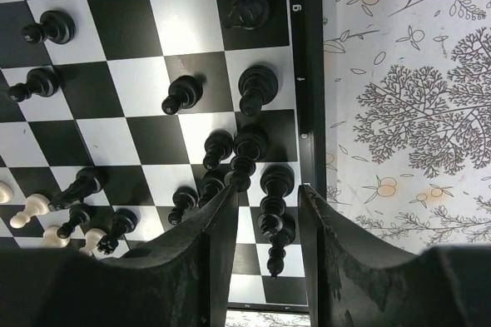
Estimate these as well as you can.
forward distance from fingertips along the approach axis to the black pawn at x=56, y=27	63 mm.
forward TCP travel left to the white pawn at x=37, y=202	33 mm.
lateral gap from the jaws to the white pawn at x=37, y=202	154 mm left.
